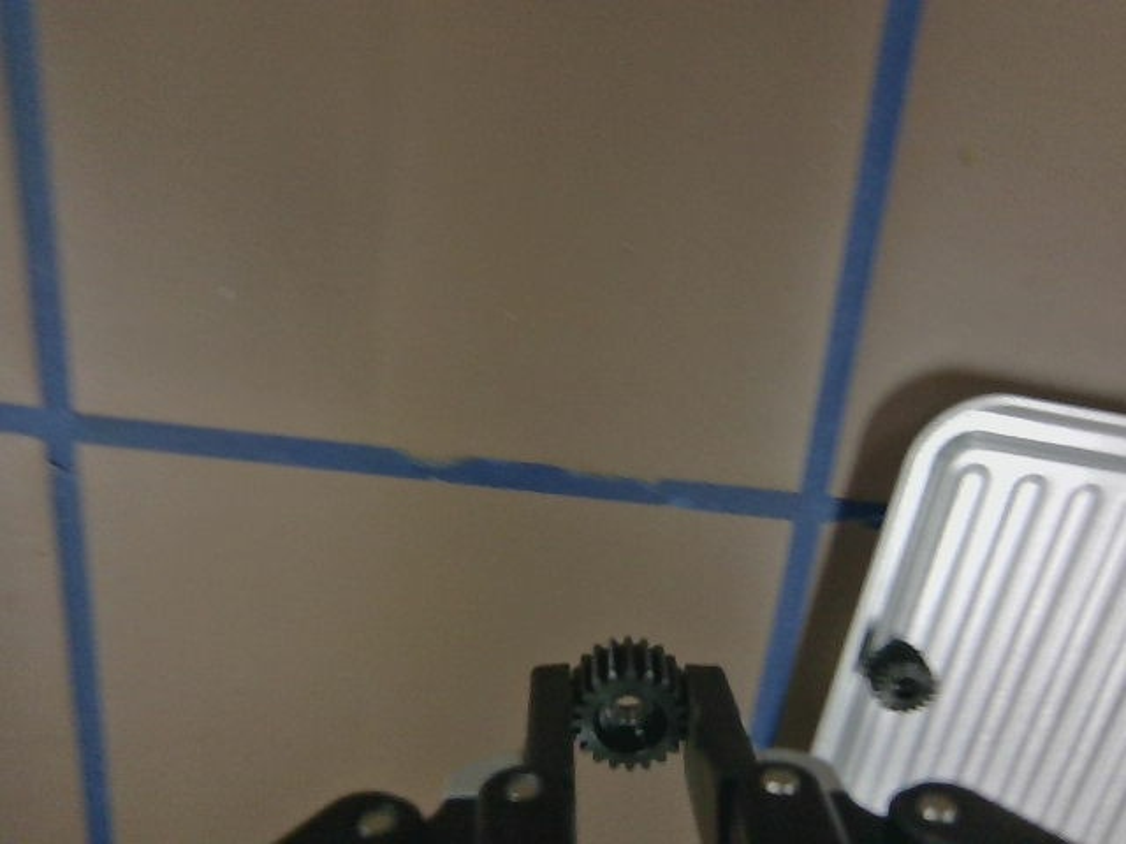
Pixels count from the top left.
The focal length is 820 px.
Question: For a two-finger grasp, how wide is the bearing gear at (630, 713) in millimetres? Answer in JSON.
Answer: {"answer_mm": 18}

